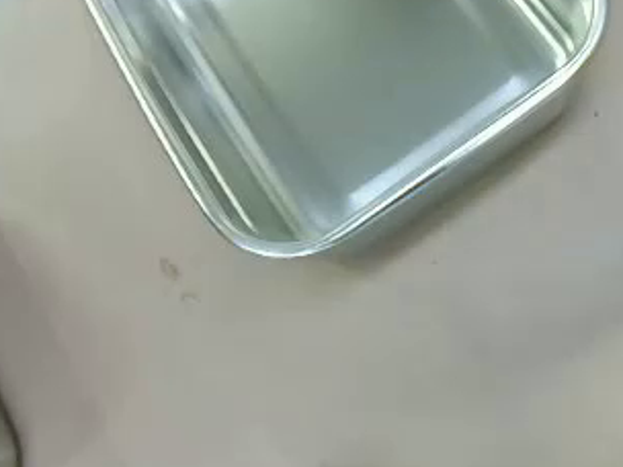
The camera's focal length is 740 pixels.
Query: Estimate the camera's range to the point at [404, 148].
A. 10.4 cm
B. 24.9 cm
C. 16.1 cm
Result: B
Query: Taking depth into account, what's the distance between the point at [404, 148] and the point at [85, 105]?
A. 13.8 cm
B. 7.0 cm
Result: A
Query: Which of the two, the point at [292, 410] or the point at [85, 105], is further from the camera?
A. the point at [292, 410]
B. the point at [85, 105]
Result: B
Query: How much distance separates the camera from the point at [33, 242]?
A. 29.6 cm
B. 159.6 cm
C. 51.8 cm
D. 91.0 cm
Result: A
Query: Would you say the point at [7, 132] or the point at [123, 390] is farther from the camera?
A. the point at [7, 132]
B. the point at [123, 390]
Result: A
